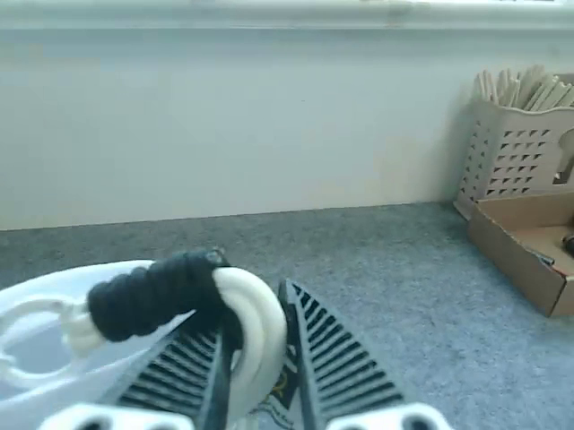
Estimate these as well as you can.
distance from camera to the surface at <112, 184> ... 52 cm
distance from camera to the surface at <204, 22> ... 44 cm
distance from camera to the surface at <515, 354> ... 37 cm
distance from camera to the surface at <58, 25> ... 41 cm
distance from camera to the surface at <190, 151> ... 52 cm
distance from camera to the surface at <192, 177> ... 54 cm
